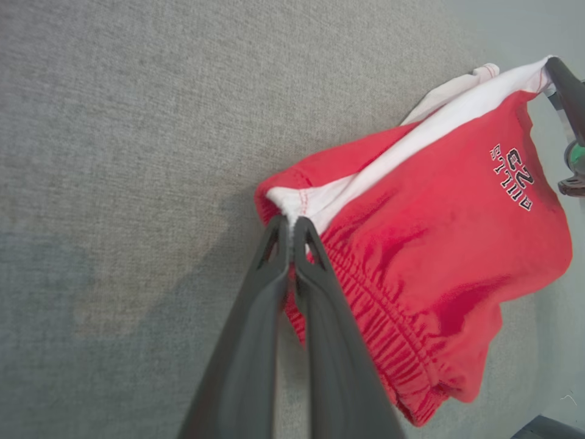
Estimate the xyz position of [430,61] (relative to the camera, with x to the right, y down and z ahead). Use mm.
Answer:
(108, -124, 228)

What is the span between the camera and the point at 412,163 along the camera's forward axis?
0.531 feet

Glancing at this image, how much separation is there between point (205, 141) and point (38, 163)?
5.5cm

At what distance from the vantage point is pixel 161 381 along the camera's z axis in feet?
0.340

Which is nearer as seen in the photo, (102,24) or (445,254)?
(102,24)

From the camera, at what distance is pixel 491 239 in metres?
0.207

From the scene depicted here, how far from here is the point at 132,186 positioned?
0.100m

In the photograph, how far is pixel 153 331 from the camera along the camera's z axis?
0.103 m

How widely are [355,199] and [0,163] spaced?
0.420ft

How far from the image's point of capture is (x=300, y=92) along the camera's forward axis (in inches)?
5.76

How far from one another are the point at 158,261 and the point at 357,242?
0.292ft

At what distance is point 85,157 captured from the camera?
0.304 ft

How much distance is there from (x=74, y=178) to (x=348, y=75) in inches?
5.78

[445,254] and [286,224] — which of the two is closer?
[286,224]

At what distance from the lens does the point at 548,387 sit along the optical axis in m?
0.348

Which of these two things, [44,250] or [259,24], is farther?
[259,24]

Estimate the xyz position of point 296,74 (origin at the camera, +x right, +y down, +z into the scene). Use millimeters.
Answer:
(2, -73, 146)

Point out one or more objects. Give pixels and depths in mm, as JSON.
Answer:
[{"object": "shorts", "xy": [428, 243], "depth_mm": 174}]
